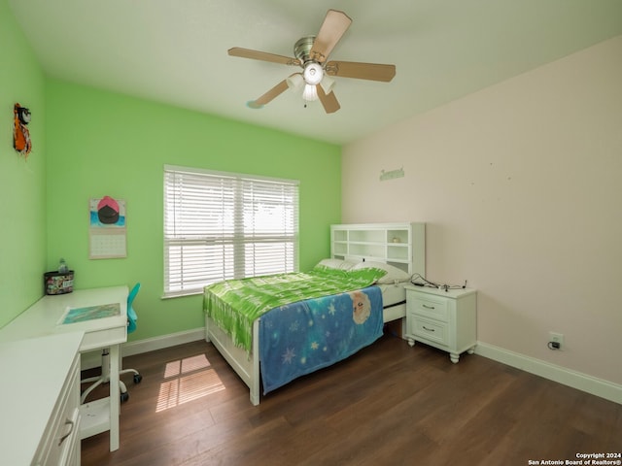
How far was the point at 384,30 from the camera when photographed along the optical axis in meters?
1.84

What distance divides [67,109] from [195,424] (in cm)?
297

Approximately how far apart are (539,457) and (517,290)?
139 centimetres

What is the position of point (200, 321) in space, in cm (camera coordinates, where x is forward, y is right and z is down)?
(313, -132, 106)

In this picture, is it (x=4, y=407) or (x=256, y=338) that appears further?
(x=256, y=338)

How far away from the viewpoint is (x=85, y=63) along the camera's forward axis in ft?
7.23

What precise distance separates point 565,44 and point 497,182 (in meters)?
1.12

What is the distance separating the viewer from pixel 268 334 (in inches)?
79.9

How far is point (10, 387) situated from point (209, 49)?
89.4 inches

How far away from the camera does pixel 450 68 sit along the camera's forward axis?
2295 mm

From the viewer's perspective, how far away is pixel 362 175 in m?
4.08

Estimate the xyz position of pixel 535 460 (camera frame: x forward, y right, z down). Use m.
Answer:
(1.50, 1.28, 1.31)

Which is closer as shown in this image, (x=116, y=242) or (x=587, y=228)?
(x=587, y=228)

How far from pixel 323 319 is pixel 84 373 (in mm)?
2287

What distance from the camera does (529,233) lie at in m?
2.41

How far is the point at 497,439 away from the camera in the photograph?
5.43 ft

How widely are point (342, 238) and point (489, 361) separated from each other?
2.34 meters

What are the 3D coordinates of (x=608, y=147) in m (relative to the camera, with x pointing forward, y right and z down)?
(2.01, 2.28, -0.66)

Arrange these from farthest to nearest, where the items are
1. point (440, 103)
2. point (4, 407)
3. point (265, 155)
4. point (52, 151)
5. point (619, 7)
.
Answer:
point (265, 155) > point (440, 103) > point (52, 151) > point (619, 7) > point (4, 407)

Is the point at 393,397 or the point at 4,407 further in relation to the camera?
the point at 393,397

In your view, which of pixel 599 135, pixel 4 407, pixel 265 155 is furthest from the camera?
pixel 265 155

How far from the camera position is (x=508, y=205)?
2523mm

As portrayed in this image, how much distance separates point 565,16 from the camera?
1755mm
